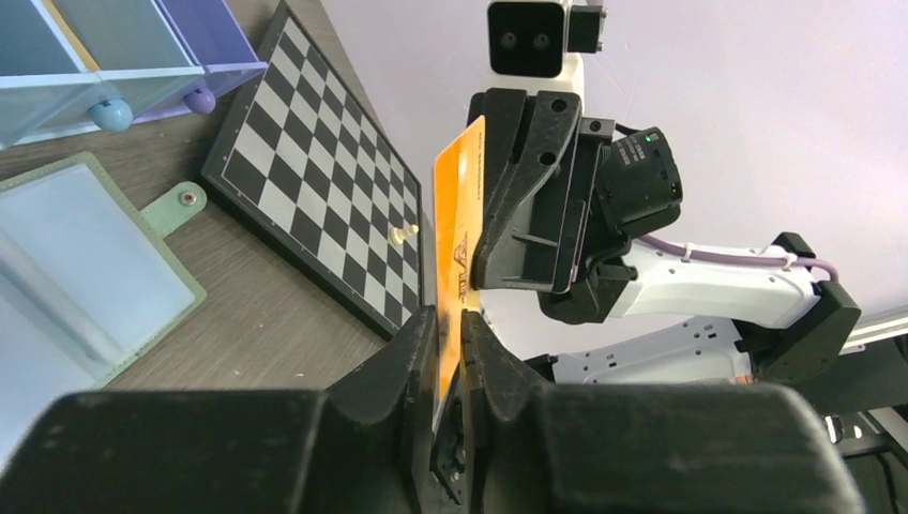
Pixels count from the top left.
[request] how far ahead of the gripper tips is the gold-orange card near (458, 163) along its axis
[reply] Around 0.8 in to go.
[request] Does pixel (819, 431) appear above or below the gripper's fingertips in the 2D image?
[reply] Pixel (819, 431) appears below the gripper's fingertips in the 2D image.
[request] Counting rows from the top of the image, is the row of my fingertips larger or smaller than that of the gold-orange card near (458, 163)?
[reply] The row number is larger for the fingertips.
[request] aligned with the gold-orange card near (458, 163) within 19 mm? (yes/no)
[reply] no
